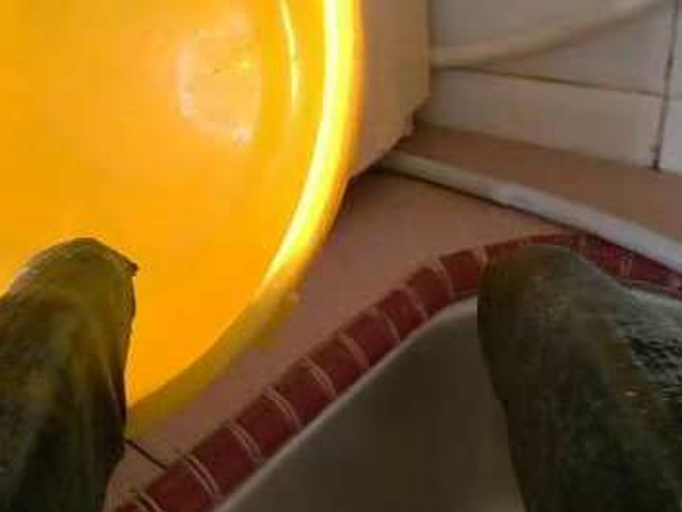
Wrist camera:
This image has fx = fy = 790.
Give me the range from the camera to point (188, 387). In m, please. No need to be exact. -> 0.10 m
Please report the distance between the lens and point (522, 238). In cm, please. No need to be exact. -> 34 cm
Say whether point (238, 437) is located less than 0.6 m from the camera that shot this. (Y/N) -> Y
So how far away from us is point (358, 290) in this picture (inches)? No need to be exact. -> 13 in
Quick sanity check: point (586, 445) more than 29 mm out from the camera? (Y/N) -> Y
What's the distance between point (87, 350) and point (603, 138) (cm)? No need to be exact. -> 36 cm
